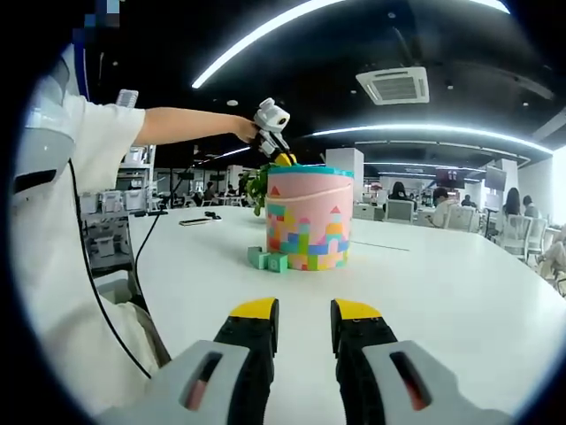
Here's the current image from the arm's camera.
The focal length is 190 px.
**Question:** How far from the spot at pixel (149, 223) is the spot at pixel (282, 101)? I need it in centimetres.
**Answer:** 318.6 centimetres.

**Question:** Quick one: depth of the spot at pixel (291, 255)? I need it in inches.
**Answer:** 14.3 inches.

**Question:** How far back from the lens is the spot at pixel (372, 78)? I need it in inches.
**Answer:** 70.1 inches.

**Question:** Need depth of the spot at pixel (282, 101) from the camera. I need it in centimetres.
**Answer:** 302.0 centimetres.

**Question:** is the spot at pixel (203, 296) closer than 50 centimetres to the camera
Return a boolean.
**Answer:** True

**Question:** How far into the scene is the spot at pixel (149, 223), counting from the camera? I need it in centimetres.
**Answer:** 77.1 centimetres.

